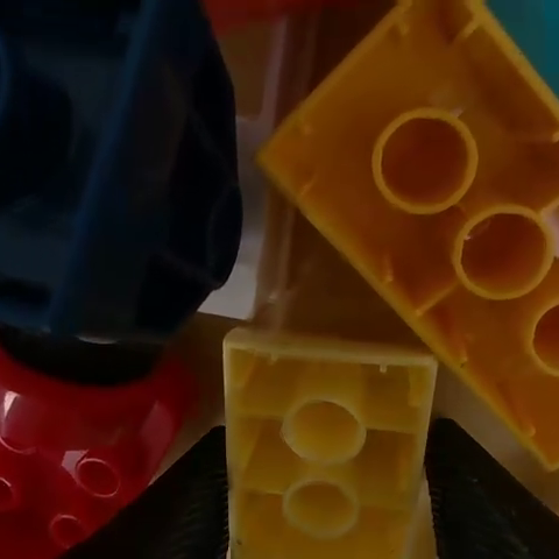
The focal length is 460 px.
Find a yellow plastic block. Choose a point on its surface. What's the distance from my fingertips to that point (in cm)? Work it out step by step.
Where the fingertips would meet: pixel (333, 448), depth ≈ 9.5 cm
Yellow plastic block: pixel (330, 465), depth ≈ 7.8 cm
Forward = object depth - fingertip depth = 7.8 - 9.5 = -1.7 cm
Right of the fingertips ≈ -0.1 cm
Down from the fingertips ≈ -0.3 cm
Total distance = sqrt(forward^2 + right^2 + down^2) = sqrt((-1.7)^2 + (-0.1)^2 + (-0.3)^2) = 1.7 cm
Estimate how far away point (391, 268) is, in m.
0.068
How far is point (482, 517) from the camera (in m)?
0.064
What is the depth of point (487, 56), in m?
0.055
